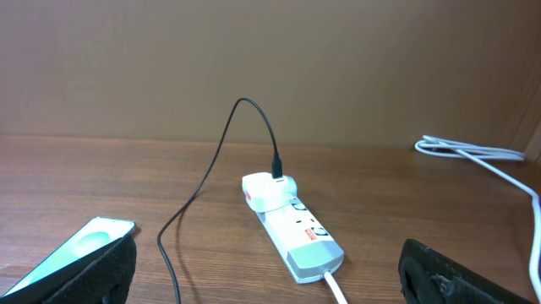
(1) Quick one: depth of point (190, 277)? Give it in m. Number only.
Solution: 0.307
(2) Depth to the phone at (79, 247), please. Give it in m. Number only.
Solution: 0.336
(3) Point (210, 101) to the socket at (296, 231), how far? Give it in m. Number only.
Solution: 0.390
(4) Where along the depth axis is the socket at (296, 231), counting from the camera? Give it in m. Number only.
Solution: 0.342
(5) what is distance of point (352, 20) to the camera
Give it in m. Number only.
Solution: 0.538
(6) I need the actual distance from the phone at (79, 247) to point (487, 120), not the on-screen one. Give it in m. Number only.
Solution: 0.803
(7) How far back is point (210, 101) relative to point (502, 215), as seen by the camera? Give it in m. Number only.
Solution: 0.200
